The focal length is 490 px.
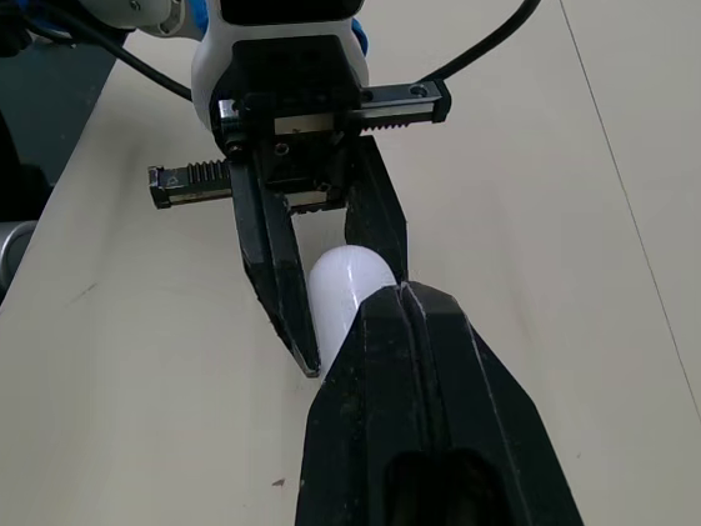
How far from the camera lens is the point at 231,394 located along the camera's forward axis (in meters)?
0.25

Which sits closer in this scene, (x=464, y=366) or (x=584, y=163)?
(x=464, y=366)

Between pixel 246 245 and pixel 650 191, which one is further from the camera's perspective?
pixel 650 191

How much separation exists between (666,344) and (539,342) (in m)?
0.08

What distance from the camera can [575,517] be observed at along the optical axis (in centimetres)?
5.5

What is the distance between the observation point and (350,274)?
126 mm

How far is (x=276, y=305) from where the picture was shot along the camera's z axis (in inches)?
5.18

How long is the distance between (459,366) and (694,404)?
0.878ft

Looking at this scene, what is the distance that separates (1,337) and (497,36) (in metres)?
0.29

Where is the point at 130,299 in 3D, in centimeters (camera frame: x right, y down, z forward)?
(-12.2, 2.0, 27.4)

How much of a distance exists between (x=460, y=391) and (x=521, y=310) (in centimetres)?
23.4

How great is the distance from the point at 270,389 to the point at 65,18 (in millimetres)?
206

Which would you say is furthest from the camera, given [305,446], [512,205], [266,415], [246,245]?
[512,205]

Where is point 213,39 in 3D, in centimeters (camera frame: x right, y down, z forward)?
(-4.3, -6.9, 15.1)

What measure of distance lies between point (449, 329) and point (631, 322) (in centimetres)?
26.0

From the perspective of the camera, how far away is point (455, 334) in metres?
0.07

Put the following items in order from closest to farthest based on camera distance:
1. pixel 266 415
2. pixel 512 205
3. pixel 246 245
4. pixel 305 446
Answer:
1. pixel 305 446
2. pixel 246 245
3. pixel 266 415
4. pixel 512 205

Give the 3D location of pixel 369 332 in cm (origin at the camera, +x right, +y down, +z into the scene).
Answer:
(0.3, 1.1, 7.4)

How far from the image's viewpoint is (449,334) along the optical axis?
2.90 inches

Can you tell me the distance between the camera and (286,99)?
0.468ft

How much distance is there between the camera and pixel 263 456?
0.776 feet

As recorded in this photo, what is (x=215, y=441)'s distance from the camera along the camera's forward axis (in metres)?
0.24
